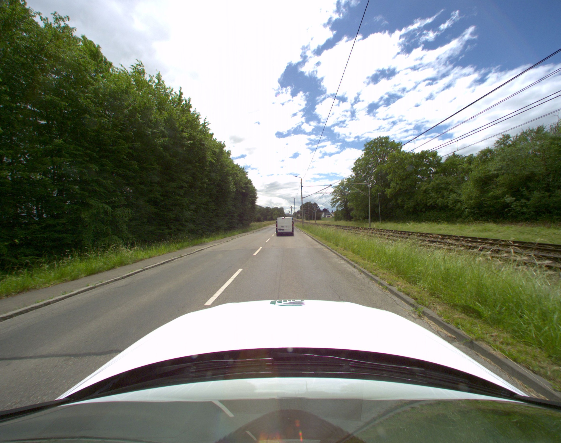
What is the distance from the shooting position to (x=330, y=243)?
12.2 metres

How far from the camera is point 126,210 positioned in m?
11.7

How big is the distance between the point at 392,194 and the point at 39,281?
127 ft

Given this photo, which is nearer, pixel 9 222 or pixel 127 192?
pixel 9 222

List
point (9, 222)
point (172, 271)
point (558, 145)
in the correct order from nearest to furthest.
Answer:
point (172, 271)
point (9, 222)
point (558, 145)

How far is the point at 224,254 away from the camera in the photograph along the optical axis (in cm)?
996

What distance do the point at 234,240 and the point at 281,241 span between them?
4818 mm

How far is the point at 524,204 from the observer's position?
19792mm

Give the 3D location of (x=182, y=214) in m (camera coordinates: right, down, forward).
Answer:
(-9.61, -0.53, 19.84)

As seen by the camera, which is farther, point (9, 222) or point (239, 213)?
point (239, 213)

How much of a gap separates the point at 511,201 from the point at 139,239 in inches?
1212

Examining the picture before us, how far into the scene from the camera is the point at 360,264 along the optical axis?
6.62 m

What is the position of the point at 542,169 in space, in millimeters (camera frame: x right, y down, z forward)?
(22592, -4416, 18344)

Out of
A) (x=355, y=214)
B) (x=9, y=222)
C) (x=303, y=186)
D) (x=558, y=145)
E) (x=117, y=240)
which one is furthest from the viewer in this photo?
(x=355, y=214)

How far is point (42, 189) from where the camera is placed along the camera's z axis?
8194 mm

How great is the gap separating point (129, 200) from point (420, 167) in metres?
40.0

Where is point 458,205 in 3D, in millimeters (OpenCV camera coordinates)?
(20756, -1765, 25051)

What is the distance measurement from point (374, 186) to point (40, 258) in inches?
1783

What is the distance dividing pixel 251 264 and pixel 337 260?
318cm

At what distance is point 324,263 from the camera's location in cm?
741

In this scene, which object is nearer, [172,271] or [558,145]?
[172,271]

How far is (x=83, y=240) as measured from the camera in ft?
35.3

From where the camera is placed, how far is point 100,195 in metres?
11.4
